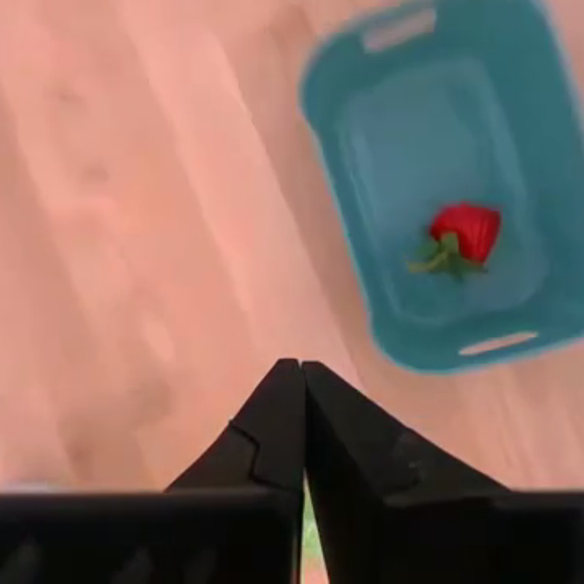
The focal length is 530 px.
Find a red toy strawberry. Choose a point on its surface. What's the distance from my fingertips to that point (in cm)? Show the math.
Where the fingertips would meet: pixel (306, 389), depth ≈ 11.0 cm
Red toy strawberry: pixel (468, 224), depth ≈ 25.2 cm
Ahead = object depth - fingertip depth = 25.2 - 11.0 = 14.2 cm
Right of the fingertips ≈ 9.1 cm
Down from the fingertips ≈ -5.4 cm
Straight-line distance = √(ahead² + right² + down²) = √(14.2² + 9.1² + (-5.4)²) = 17.7 cm
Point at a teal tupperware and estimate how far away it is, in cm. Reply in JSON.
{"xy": [438, 90], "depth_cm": 27.4}
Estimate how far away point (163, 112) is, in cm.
31.3
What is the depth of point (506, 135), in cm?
26.8
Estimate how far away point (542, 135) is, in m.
0.26
